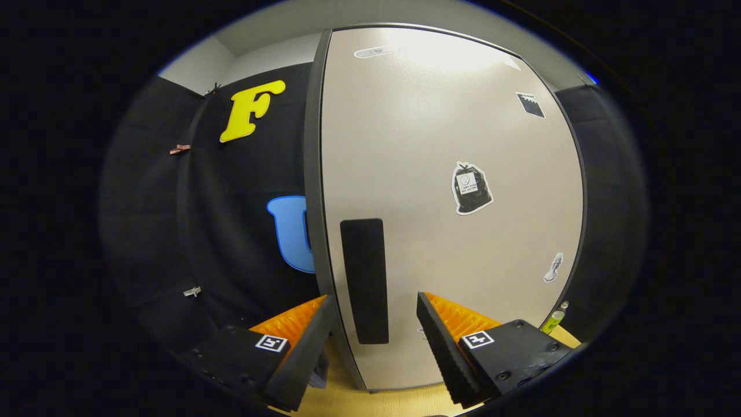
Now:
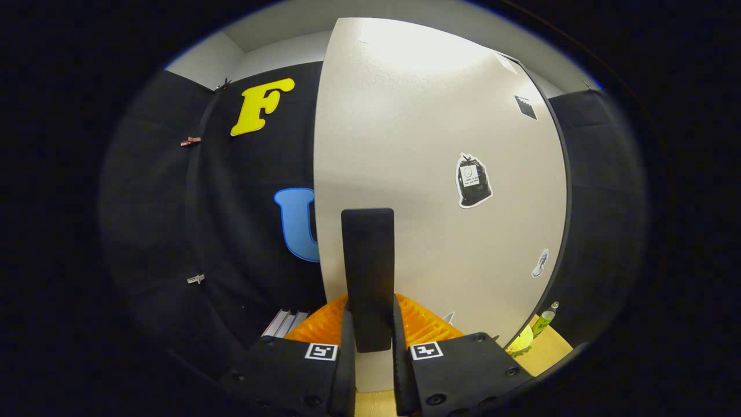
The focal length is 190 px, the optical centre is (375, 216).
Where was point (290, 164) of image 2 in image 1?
[282, 171]
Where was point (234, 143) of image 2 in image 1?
[224, 150]
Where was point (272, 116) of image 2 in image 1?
[262, 120]
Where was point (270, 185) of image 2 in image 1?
[262, 194]
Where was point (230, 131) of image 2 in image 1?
[219, 138]
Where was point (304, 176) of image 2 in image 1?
[297, 183]
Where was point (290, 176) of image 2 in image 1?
[282, 184]
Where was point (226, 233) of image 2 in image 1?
[219, 244]
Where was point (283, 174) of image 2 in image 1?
[275, 182]
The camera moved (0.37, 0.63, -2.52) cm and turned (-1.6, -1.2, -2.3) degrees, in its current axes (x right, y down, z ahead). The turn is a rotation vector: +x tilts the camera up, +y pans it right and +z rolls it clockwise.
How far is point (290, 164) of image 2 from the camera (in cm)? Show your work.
In image 1: (282, 171)
Lens distortion: too large to triangulate
Depth by eye ≈ 57.2 cm
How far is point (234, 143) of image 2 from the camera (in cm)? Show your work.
In image 1: (224, 150)
Lens distortion: too large to triangulate
Depth by eye ≈ 52.5 cm
